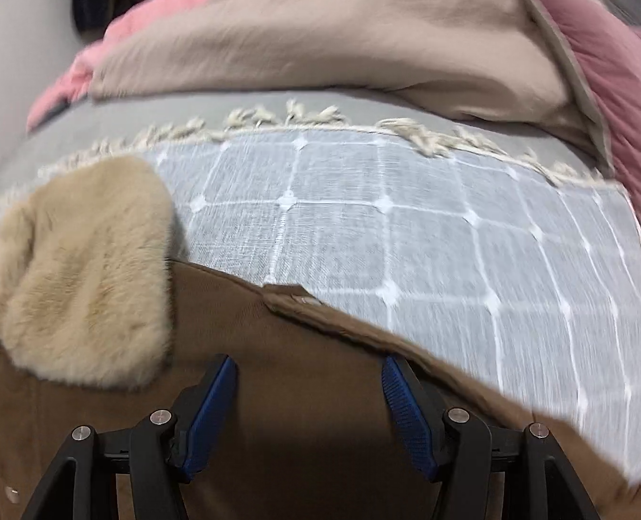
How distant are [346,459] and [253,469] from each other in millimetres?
39

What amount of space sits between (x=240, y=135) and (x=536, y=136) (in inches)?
14.97

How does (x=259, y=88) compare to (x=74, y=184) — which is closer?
(x=74, y=184)

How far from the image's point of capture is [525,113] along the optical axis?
0.913 ft

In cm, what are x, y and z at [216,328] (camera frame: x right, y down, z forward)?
(-5.1, 3.3, 13.4)

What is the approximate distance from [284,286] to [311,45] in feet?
0.96

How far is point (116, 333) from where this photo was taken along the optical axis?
108mm

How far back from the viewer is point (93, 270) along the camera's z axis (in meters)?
0.12

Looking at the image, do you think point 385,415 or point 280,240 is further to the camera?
point 280,240

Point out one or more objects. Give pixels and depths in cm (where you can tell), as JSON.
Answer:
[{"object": "coat", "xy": [300, 330], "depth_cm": 13.5}, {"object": "fur collar", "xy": [72, 282], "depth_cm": 11.9}, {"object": "checked blanket", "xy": [404, 216], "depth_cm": 21.0}, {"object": "mauve pillow", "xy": [618, 107]}]

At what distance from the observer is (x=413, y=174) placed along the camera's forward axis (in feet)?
0.78

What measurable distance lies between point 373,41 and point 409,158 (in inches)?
6.33

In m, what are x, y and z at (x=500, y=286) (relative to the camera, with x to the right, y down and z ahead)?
(0.125, 0.016, 0.177)

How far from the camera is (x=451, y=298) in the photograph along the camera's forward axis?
173mm

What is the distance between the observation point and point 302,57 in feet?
0.96

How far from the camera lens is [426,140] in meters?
0.26

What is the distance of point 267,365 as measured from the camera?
124 mm

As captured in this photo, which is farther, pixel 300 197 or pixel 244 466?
pixel 300 197
